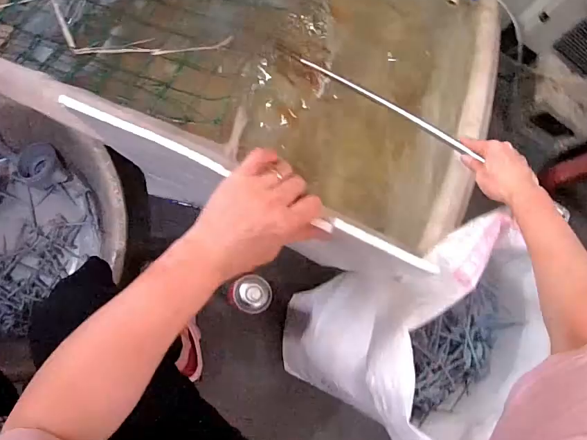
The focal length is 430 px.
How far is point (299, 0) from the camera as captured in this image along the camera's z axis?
80.8cm

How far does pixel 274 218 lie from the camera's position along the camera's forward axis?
34.6 cm

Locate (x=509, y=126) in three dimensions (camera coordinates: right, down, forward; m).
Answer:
(0.627, -0.255, 1.094)

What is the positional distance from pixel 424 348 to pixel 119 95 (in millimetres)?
662

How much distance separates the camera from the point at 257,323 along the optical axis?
2.838 feet

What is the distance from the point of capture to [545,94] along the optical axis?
949mm

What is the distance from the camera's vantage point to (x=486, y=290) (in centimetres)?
73.0

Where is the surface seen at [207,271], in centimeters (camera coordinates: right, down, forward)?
(-7.2, 4.4, 35.2)

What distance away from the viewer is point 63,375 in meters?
0.28

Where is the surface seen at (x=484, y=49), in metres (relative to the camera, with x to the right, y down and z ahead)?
(0.443, -0.377, 0.843)

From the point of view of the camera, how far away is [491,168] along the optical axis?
50.1 cm

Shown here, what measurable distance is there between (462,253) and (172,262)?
1.251ft

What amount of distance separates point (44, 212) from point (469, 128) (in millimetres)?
895

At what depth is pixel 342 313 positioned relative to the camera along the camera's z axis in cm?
66.5

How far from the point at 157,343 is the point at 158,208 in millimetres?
566

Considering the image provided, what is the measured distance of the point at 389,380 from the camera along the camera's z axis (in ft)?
1.44
